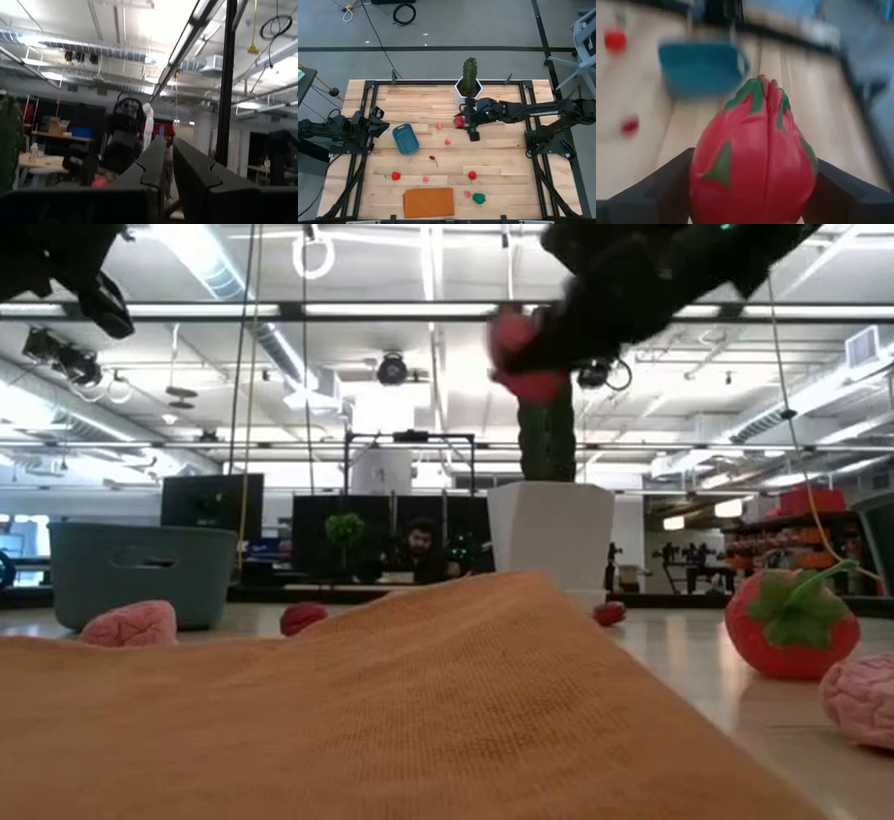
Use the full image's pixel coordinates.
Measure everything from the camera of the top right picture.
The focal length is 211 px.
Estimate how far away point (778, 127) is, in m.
0.07
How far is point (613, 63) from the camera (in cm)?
38.1
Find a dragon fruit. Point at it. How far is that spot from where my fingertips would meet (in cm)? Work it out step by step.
Where the fingertips would meet: pixel (744, 154), depth ≈ 10.9 cm
Dragon fruit: pixel (753, 159), depth ≈ 6.9 cm
Ahead = object depth - fingertip depth = 6.9 - 10.9 = -4.0 cm
Right of the fingertips ≈ -0.1 cm
Down from the fingertips ≈ -0.5 cm
Distance = sqrt(ahead^2 + right^2 + down^2) = sqrt((-4.0)^2 + (-0.1)^2 + (-0.5)^2) = 4.0 cm
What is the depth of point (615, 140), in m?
0.30
